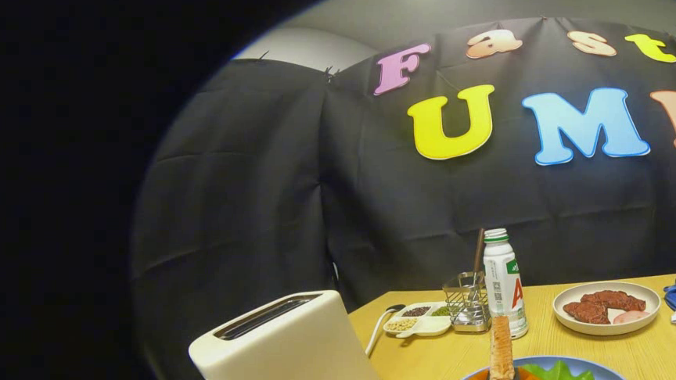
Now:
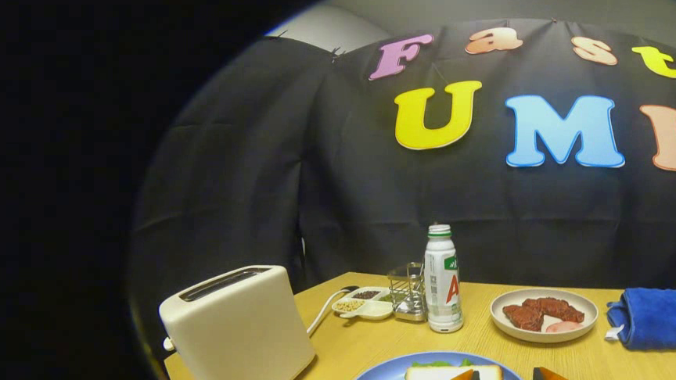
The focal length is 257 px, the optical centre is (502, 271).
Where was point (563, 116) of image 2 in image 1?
[582, 110]
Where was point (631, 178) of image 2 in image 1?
[657, 164]
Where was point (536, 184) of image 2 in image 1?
[569, 180]
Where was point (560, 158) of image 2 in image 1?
[588, 152]
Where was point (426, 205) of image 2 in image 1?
[460, 214]
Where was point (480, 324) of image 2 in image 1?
[544, 326]
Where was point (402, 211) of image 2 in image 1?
[437, 223]
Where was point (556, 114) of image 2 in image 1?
[575, 109]
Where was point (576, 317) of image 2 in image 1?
[638, 305]
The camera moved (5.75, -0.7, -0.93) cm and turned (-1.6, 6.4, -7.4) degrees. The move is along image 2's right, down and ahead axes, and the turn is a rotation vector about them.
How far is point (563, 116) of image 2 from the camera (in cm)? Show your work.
Same point in image 1: (582, 110)
Lens distortion: too large to triangulate
Depth ≈ 63.3 cm
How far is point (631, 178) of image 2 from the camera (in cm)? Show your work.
Same point in image 1: (657, 164)
Lens distortion: too large to triangulate
Depth ≈ 64.8 cm
